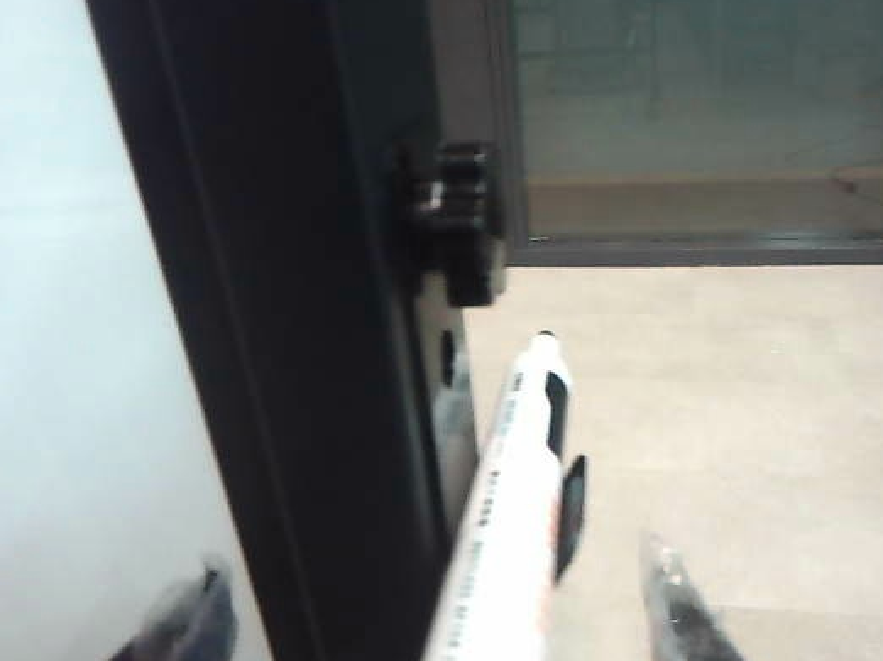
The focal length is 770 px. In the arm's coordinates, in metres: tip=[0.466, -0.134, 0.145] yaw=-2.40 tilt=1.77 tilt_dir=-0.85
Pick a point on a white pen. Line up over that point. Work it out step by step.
White pen: pixel (511, 526)
Where the gripper would land: (440, 605)
Error right in the image ≈ 0.009 m
Error up in the image ≈ 0.014 m
Image right, in the arm's axes = (cos(yaw), sin(yaw)) = (cos(-2.40), sin(-2.40)) = (-0.737, -0.675)
Image up, in the arm's axes = (-sin(yaw), cos(yaw)) = (0.675, -0.737)
Move = error right × image right + error up × image up = 0.009 × (-0.737, -0.675) + 0.014 × (0.675, -0.737) = (0.003, -0.016) m
New position = tip + move = (0.466, -0.134) + (0.003, -0.016) = (0.469, -0.150) m
Distance to move = √(0.003² + (-0.016)²) = 0.016 m
Lined up already (within 0.02 m)? 0.016 < 0.02, so yes
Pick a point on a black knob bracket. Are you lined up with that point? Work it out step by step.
Black knob bracket: pixel (459, 220)
Where the gripper would land: (440, 605)
Error right in the image ≈ 0.004 m
Error up in the image ≈ 0.015 m
Image right, in the arm's axes = (cos(yaw), sin(yaw)) = (cos(-2.40), sin(-2.40)) = (-0.737, -0.675)
Image up, in the arm's axes = (-sin(yaw), cos(yaw)) = (0.675, -0.737)
Move = error right × image right + error up × image up = 0.004 × (-0.737, -0.675) + 0.015 × (0.675, -0.737) = (0.007, -0.014) m
New position = tip + move = (0.466, -0.134) + (0.007, -0.014) = (0.473, -0.148) m
Distance to move = √(0.007² + (-0.014)²) = 0.016 m
Lined up (within 0.02 m)? 0.016 < 0.02, so yes
